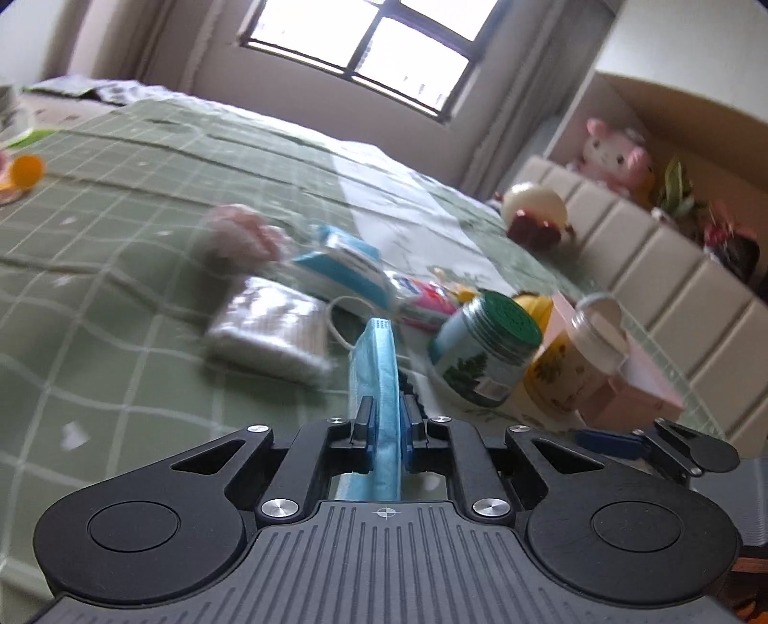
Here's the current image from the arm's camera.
From the green jar located at x=486, y=345, how far is the pink box located at x=638, y=395? Measure in cm. -> Approximately 23.6 centimeters.
How far should the jaws open to grab the green jar located at x=486, y=345? Measure in cm. -> 7.6 centimeters or so.
Depth check: which is nearer the camera, the pink box located at x=638, y=395 or the green jar located at x=486, y=345? -> The nearer one is the green jar.
